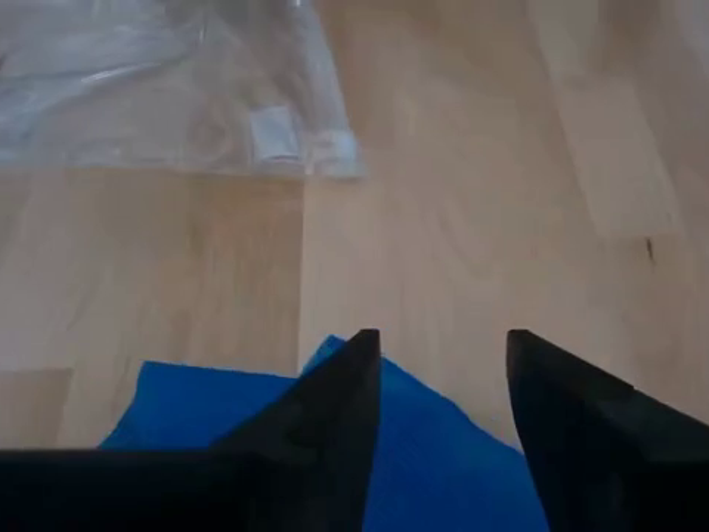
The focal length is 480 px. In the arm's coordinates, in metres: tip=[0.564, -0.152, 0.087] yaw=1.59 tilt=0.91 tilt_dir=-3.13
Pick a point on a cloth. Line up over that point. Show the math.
Cloth: at (451, 481)
Spot straight below the gripper: (429, 429)
Error right in the picture: about 0.007 m
Error up in the picture: about -0.016 m
Picture right, in the arm's axes = (cos(yaw), sin(yaw)) = (cos(1.59), sin(1.59)) = (-0.019, 1.000)
Picture up, in the arm's axes = (-sin(yaw), cos(yaw)) = (-1.000, -0.019)
Move = error right * picture right + error up * picture up = 0.007 * (-0.019, 1.000) + (-0.016) * (-1.000, -0.019) = (0.016, 0.007) m
New position = tip + move = (0.564, -0.152) + (0.016, 0.007) = (0.580, -0.145) m
Length of the move = sqrt(0.016^2 + 0.007^2) = 0.017 m
Lined up before the move (within 0.02 m)? 0.017 < 0.02, so yes
